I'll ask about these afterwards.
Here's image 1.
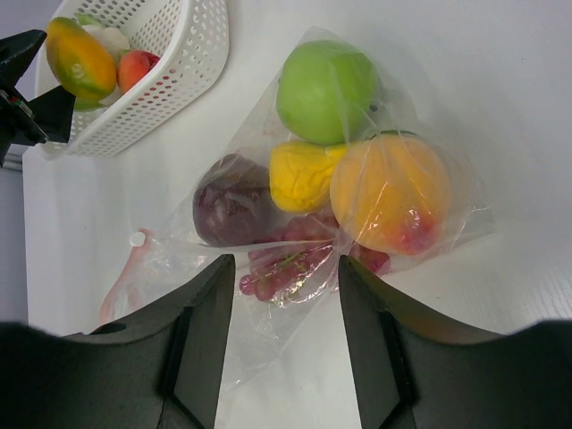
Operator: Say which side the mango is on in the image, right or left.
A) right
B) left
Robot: B) left
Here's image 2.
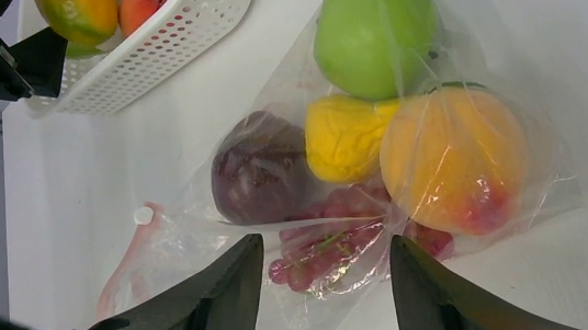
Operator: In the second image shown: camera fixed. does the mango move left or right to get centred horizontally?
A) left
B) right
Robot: B) right
